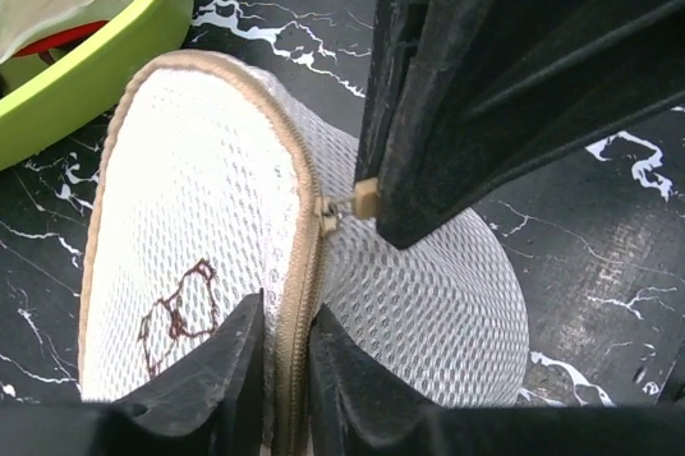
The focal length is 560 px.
### For a grab at the centre of this view, which way should the robot correct to get the brown stitched squiggle located at <202, 273>, right or left?
left

### If you counted objects on each side of the photo's vertical midline, which side's count, right or left, would leave out the laundry bag located at <217, 229>?
right

### Should someone behind the camera, looking the same way, grab the brown stitched squiggle located at <202, 273> with their right or left hand if they want to reach across their body?
right

